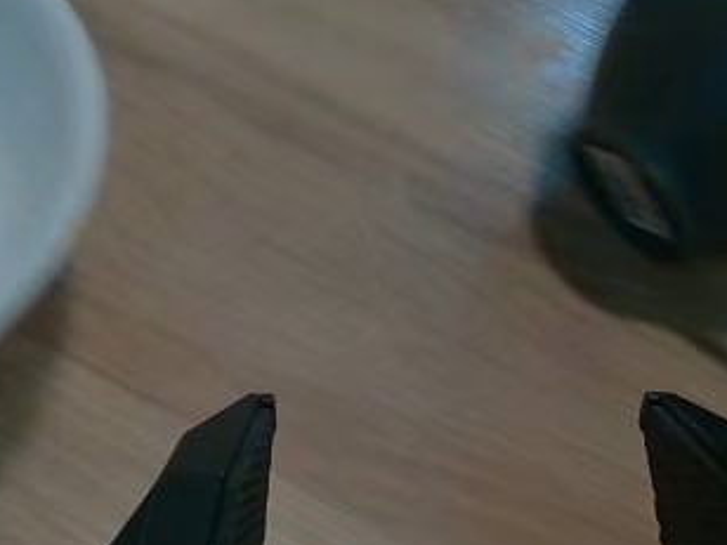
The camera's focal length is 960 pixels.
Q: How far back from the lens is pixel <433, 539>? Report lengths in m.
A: 0.190 metres
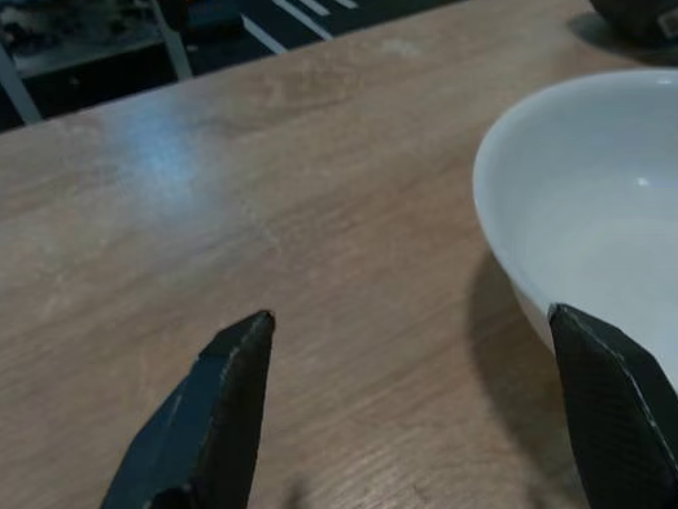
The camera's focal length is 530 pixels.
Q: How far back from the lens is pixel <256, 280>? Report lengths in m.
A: 0.217 metres
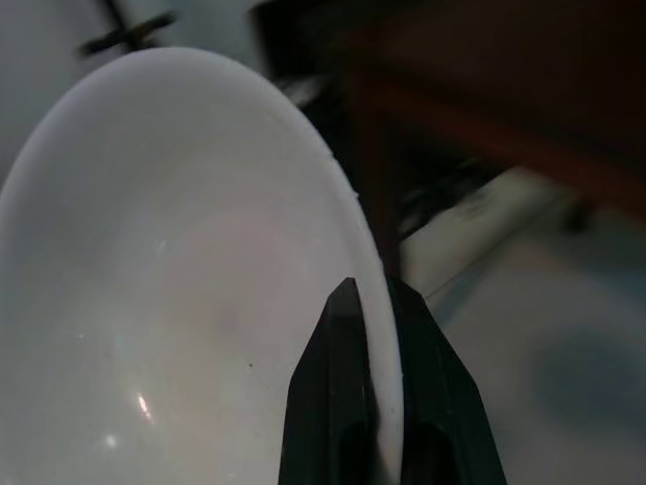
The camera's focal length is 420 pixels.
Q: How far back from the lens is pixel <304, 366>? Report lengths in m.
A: 0.074 metres
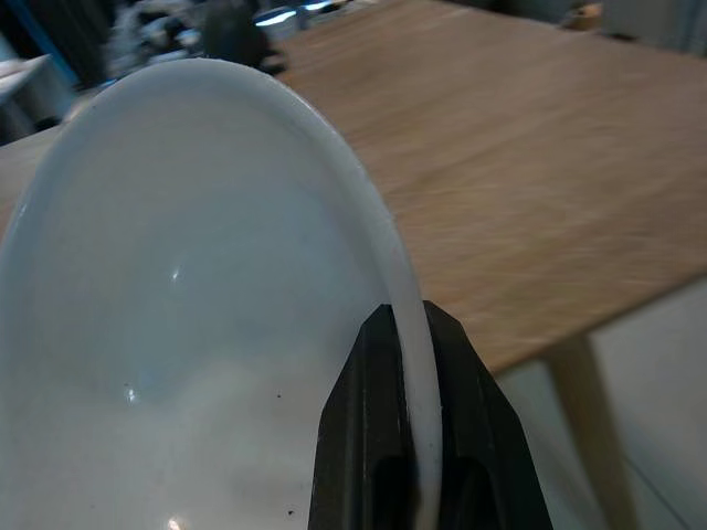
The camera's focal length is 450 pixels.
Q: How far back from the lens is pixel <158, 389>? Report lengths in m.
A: 0.136 metres
